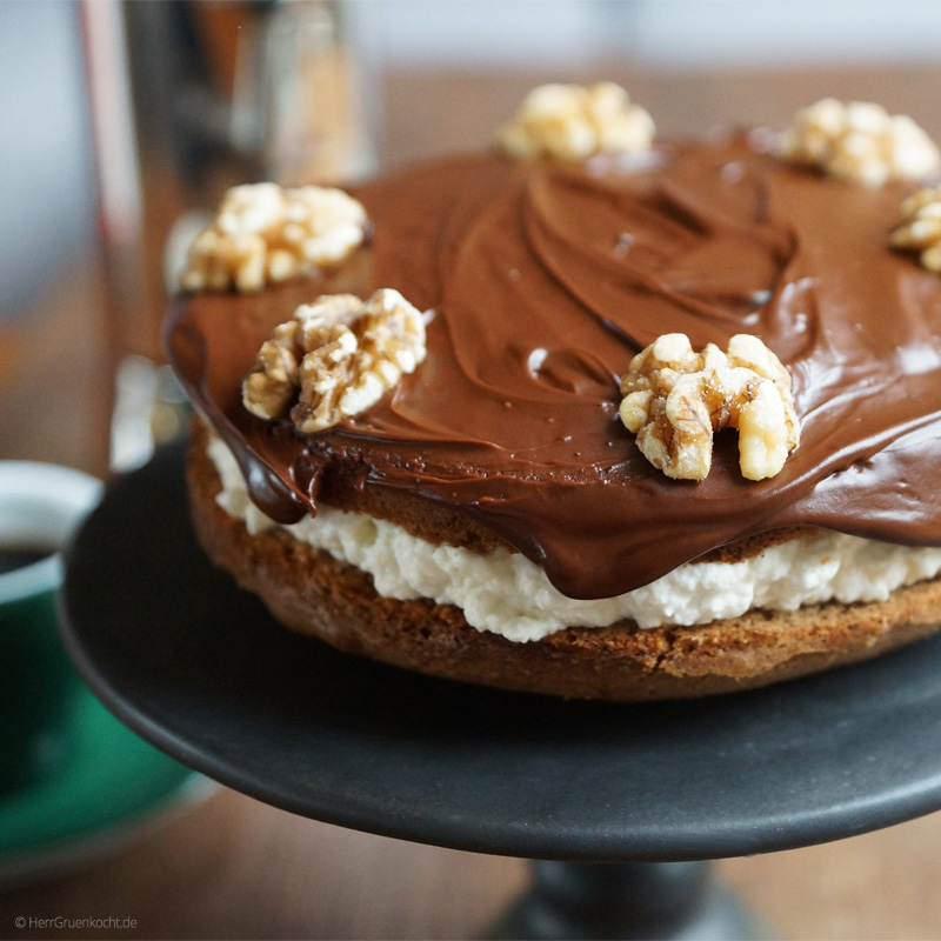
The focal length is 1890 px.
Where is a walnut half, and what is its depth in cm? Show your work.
Pixel: (273, 235)
Edge pixels: (188, 261), (362, 209)
Apparent span = sqrt((362 - 188)**2 + (261 - 209)**2) = 182 px
Actual span ~ 3.0 cm
Distance from the camera = focal length * actual span / apparent span = 1890 * 3.0 / 182 = 31.2 cm
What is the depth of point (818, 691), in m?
0.284
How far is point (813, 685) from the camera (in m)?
0.286
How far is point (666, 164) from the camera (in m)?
0.351
